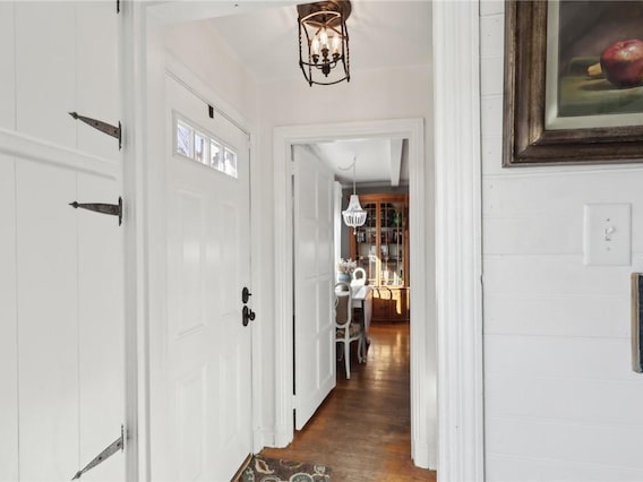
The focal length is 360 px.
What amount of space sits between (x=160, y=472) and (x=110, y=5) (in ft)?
4.58

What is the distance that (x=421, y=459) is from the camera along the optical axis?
2.11m

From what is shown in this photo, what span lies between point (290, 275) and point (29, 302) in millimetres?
1630

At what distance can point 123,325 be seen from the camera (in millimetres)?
1051

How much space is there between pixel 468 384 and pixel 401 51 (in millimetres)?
1814

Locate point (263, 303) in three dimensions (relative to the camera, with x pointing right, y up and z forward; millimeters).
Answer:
(-374, -405, 2301)

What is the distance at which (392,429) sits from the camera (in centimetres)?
254

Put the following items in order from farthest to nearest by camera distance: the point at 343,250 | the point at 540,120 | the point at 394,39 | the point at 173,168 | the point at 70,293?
the point at 343,250 > the point at 394,39 > the point at 173,168 > the point at 70,293 > the point at 540,120

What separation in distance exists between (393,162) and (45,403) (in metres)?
4.07

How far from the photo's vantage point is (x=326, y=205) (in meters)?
3.08

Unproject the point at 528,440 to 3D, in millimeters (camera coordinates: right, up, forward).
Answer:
(425, -411, 723)

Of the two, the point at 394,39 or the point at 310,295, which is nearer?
the point at 394,39

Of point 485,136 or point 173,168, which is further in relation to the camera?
point 173,168

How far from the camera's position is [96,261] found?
3.15 feet

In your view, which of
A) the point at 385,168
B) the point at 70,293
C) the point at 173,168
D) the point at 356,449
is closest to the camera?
the point at 70,293

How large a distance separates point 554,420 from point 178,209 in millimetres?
1433

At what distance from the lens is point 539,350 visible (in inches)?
28.2

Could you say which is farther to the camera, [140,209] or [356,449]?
[356,449]

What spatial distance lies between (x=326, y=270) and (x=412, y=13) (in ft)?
6.53

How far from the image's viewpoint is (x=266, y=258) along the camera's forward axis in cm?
231

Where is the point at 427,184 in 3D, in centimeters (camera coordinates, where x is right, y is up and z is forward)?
(63, 33, 209)

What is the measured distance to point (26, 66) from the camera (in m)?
0.78

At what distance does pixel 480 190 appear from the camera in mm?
736
